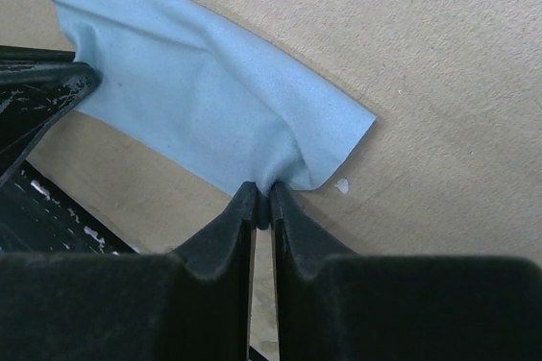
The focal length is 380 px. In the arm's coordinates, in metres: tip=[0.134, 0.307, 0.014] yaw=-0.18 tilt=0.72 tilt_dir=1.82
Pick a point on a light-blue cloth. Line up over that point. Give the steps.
Light-blue cloth: at (195, 86)
Going straight down, the gripper lands at: (268, 186)
Gap right in the image ~ -0.029 m
Gap up in the image ~ 0.041 m
Image right, in the arm's axes = (cos(yaw), sin(yaw)) = (cos(-0.18), sin(-0.18)) = (0.984, -0.179)
Image up, in the arm's axes = (-sin(yaw), cos(yaw)) = (0.179, 0.984)
Move = gap right * image right + gap up * image up = -0.029 * (0.984, -0.179) + 0.041 * (0.179, 0.984) = (-0.021, 0.046) m
Target = tip + move = (0.134, 0.307) + (-0.021, 0.046) = (0.113, 0.353) m
Length of the move = sqrt((-0.021)**2 + 0.046**2) = 0.051 m
Lined up already (within 0.02 m)? 0.051 >= 0.02, so no
